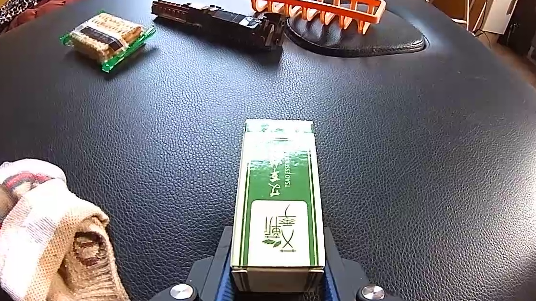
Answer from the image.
> Panning a tight window horizontally from the black toy train toward the rolled sock located at (41, 235): is that a pan to the right or left?
[A] right
[B] left
B
> Of left or right, which half of the picture lacks the cracker pack?
[A] right
[B] left
A
> Of left or right, which half of the picture lacks the cracker pack?
[A] right
[B] left
A
> Suppose a leash fixed at the camera lets a toy go as far as the cracker pack at most. Could the toy get to the rolled sock located at (41, 235)?
[A] yes
[B] no
A
> Sharing only one half of the picture, left or right, which half would mostly leave out the rolled sock located at (41, 235)?
[A] left
[B] right
B
> If the items were numbered upward starting from the bottom of the picture, which of the cracker pack or the rolled sock located at (41, 235) gets the larger number?
[A] the rolled sock
[B] the cracker pack
B
